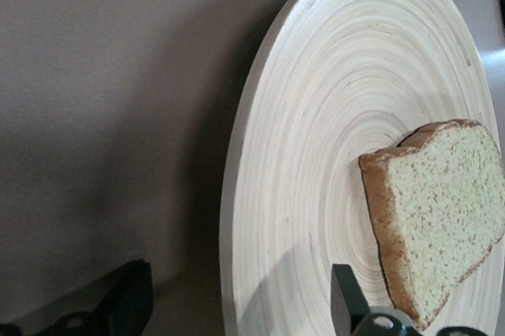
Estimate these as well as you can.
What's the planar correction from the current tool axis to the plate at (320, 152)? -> It's 4.1 cm right and 5.5 cm up in the gripper's frame.
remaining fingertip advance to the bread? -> Roughly 10.4 cm ahead of the tips.
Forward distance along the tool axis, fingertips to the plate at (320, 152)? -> Approximately 5.0 cm.
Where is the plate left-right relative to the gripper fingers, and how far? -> Roughly 4.1 cm right.
